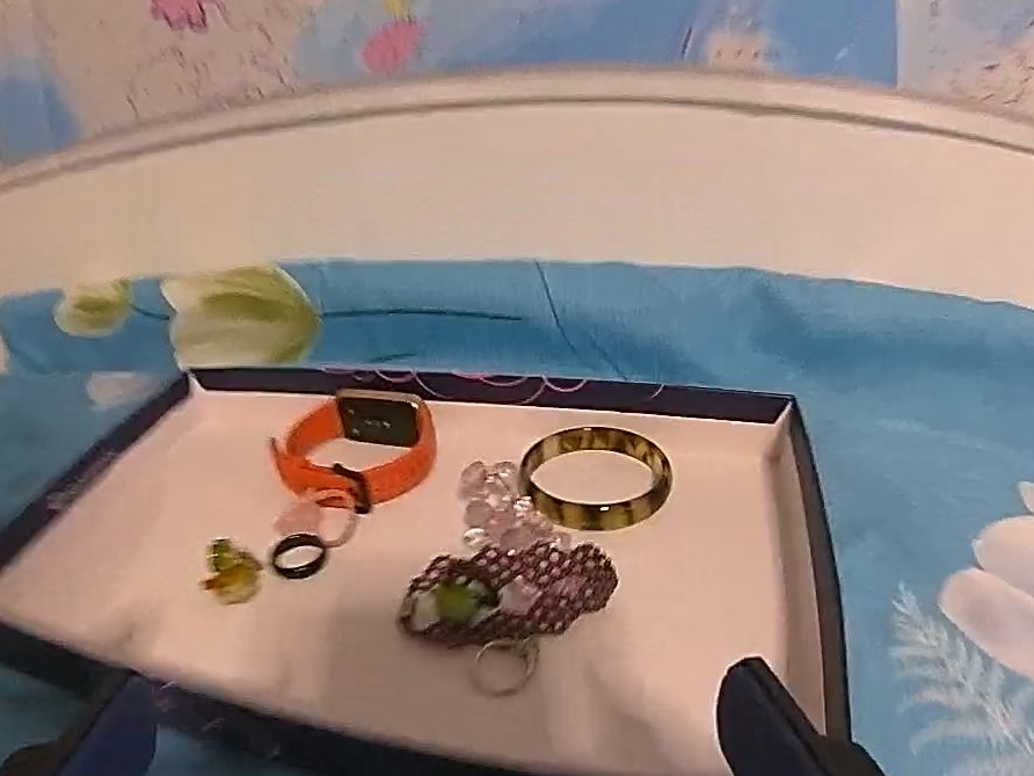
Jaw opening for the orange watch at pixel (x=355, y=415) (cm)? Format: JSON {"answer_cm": 6.8}
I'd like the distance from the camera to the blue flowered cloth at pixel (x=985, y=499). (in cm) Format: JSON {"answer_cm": 23.4}
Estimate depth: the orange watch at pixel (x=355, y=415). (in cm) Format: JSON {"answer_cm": 32.1}
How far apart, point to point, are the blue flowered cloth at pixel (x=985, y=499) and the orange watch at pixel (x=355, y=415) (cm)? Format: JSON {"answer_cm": 28.5}
